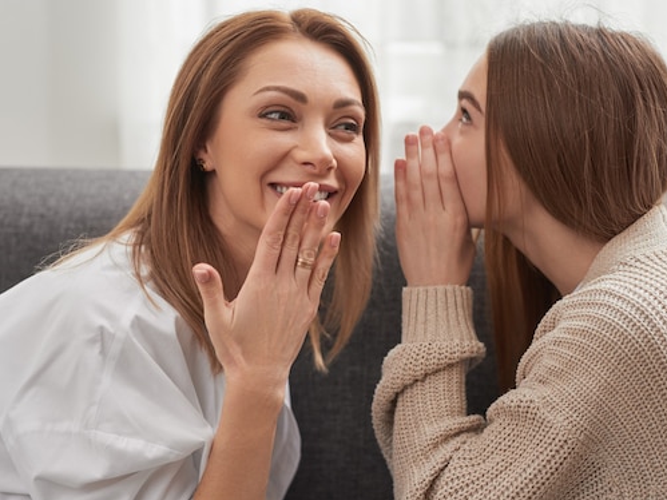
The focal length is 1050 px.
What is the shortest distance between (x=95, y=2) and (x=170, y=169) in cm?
102

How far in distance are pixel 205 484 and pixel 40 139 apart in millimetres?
1294

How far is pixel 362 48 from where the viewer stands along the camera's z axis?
58.4 inches

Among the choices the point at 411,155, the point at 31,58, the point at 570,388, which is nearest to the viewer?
the point at 570,388

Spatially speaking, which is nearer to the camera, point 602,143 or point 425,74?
point 602,143

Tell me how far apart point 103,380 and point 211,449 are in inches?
6.1

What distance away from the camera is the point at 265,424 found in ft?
4.09

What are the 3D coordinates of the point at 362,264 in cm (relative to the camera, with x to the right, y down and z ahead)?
(5, 2, 160)

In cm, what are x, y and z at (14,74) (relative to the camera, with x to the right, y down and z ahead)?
(-70, -38, 229)

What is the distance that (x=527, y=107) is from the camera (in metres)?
1.41

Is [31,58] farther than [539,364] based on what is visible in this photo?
Yes

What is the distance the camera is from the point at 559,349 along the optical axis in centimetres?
129

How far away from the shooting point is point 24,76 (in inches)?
90.4

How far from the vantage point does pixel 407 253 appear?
1530 mm

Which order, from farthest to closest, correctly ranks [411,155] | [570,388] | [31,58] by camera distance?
[31,58] → [411,155] → [570,388]

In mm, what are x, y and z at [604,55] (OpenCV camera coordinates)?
(364, -261, 1409)

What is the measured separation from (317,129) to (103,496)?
1.76ft

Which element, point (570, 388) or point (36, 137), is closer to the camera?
point (570, 388)

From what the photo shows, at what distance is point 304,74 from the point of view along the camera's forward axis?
1.38 metres

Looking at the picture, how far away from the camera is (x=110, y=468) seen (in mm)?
1213

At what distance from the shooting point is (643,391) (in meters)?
1.26

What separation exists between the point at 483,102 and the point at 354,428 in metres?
0.58

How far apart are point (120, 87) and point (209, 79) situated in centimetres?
95
